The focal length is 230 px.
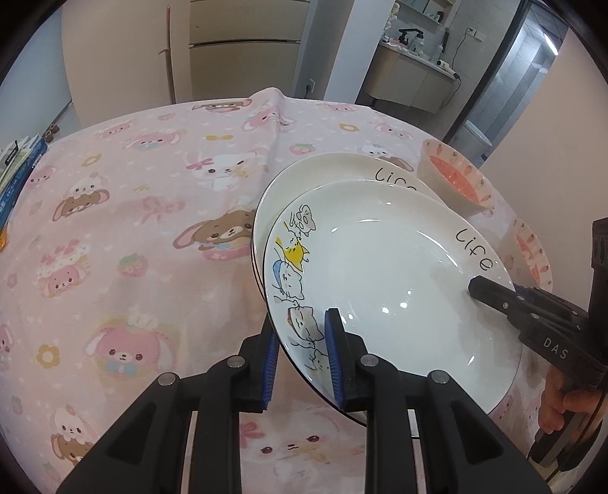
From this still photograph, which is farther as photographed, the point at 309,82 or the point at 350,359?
the point at 309,82

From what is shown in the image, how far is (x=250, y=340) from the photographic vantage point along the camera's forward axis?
0.303ft

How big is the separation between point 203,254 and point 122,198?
0.127 m

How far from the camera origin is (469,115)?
4.474ft

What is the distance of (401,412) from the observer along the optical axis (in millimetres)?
51

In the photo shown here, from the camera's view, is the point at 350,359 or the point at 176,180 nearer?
the point at 350,359

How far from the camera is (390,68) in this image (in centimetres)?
103.9

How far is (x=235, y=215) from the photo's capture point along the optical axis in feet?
0.635

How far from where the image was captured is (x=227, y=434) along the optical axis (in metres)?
0.045

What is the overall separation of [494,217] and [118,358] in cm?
54.7

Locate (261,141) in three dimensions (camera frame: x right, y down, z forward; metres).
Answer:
(-0.051, -0.138, 0.255)

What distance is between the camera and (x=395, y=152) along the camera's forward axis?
0.321 meters

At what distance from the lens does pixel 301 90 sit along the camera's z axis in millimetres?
1386

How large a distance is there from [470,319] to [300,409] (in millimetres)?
151

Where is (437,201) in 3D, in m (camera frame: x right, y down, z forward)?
(0.128, -0.052, 0.194)

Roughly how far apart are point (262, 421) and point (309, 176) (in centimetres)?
19.4

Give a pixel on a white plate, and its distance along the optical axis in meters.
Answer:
(395,274), 0.174 meters

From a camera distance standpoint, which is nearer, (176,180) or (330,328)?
(330,328)

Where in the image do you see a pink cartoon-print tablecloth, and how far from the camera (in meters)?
[133,228], 0.174 meters
